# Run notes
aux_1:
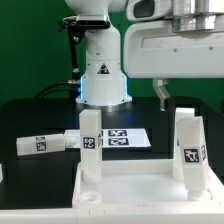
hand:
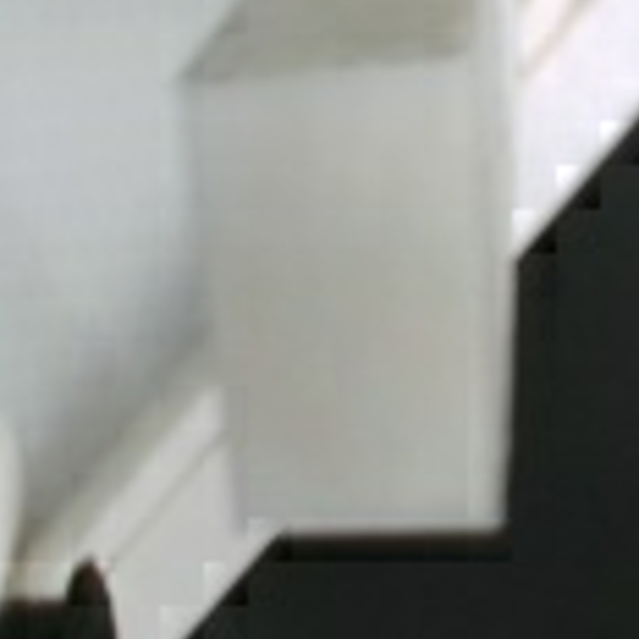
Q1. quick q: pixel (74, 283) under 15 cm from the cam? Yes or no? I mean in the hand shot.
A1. No

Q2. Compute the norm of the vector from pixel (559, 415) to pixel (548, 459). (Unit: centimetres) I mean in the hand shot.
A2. Close to 1.0 cm.

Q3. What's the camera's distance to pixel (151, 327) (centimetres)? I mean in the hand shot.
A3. Its depth is about 25.3 cm.

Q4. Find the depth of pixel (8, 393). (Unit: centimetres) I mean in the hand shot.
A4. That's 26.0 cm.

